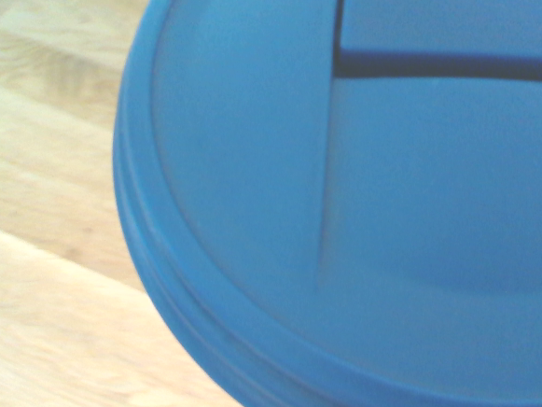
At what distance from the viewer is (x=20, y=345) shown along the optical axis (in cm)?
35.6

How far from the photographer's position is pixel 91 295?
367 mm

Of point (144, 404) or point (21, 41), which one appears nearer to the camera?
point (144, 404)

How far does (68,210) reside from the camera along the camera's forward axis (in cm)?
39.3

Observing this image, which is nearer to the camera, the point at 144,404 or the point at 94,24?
the point at 144,404

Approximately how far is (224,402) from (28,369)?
0.401 feet

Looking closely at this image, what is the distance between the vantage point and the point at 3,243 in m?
0.38

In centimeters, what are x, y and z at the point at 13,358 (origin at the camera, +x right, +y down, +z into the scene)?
(-15.8, 9.6, 35.2)

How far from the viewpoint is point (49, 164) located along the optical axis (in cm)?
40.8

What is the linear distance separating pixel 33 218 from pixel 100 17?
0.583 feet

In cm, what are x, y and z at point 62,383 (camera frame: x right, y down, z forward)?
(-12.6, 10.8, 34.5)

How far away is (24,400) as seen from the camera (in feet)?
1.12

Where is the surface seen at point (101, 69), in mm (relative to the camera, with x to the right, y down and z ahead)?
(-131, -103, 440)

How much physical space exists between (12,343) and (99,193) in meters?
0.11

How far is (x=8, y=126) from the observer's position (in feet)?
1.39

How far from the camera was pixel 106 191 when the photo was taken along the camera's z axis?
1.302 ft

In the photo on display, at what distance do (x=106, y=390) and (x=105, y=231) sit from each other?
0.340ft

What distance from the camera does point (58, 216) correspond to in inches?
15.41

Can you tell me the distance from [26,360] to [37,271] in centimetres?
5.8
